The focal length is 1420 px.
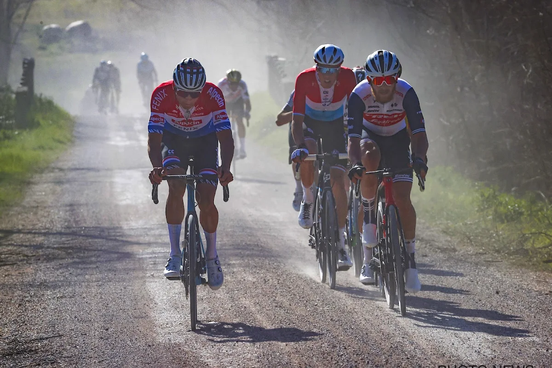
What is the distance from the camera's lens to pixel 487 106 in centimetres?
2639

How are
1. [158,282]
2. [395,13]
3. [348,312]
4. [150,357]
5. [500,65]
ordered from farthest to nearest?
[395,13], [500,65], [158,282], [348,312], [150,357]

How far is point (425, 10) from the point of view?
28.8m

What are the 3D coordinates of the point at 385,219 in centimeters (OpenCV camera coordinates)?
(103, 33, 1330)

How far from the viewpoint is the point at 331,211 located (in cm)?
1548

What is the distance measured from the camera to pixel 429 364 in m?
10.3

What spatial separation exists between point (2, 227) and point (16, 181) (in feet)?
27.1

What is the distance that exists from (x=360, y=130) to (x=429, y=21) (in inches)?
675

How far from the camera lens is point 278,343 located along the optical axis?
1143 cm

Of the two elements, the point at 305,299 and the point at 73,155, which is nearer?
the point at 305,299

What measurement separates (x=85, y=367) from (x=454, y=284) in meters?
6.06

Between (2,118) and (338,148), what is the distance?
30144mm

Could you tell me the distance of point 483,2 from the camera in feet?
80.8

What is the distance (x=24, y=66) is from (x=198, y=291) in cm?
3811

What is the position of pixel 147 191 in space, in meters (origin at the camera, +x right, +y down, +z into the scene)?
(-2.60, 0.14, 28.72)

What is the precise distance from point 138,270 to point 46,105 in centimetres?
3906

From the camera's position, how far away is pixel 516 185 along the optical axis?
25.0m

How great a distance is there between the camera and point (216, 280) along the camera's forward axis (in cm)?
1327

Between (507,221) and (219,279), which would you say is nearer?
(219,279)

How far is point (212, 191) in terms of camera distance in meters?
13.3

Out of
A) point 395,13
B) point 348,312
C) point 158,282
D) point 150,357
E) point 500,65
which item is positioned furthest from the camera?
point 395,13

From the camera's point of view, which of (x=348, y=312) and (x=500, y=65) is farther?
(x=500, y=65)

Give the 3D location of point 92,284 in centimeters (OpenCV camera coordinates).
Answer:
(-206, 112, 1592)
